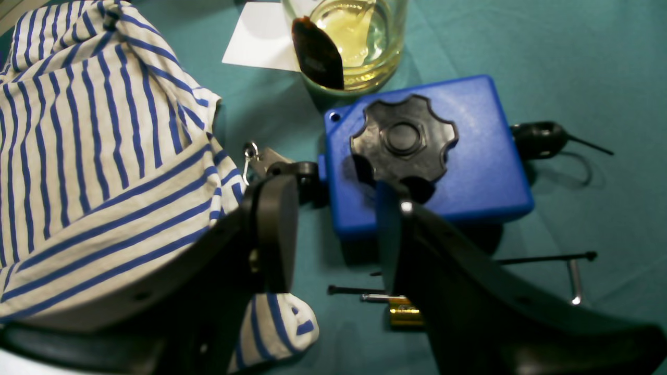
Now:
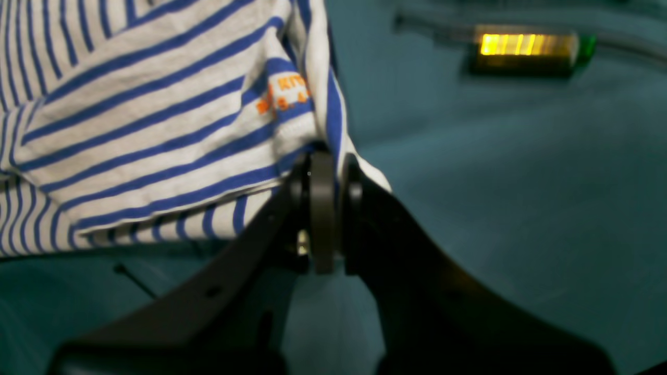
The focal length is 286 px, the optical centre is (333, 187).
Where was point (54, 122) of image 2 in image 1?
moved
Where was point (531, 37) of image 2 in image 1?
hidden
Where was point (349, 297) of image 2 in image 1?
out of view
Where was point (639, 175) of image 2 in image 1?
out of view
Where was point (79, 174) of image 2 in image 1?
out of view
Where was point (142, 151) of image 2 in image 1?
out of view
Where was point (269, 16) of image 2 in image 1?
hidden
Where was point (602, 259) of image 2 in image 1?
out of view
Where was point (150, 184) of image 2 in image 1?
out of view
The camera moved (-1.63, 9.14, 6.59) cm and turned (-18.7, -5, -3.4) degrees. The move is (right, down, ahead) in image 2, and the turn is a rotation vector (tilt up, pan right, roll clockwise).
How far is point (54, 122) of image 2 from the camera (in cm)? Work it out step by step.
Same point in image 1: it moved, so can't triangulate
Estimated depth ≈ 15.6 cm
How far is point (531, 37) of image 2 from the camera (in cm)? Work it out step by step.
Same point in image 1: hidden, so can't triangulate
Estimated depth ≈ 13.3 cm
